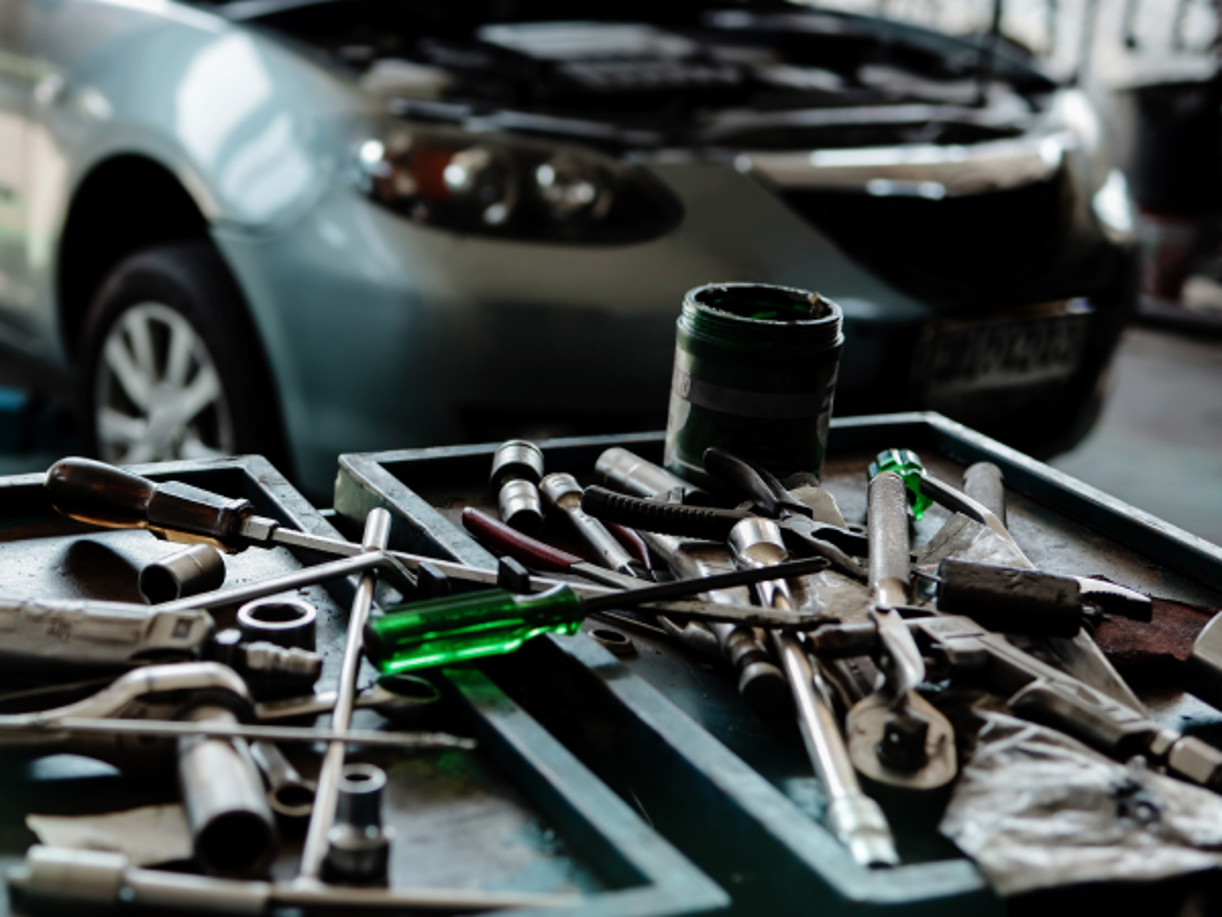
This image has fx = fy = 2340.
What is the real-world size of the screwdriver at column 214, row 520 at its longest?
27.5 cm.
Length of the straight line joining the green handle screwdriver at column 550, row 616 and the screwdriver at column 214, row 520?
19.4 cm.
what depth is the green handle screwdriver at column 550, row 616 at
100.6 cm.
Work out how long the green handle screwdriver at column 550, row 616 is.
19.6 cm.
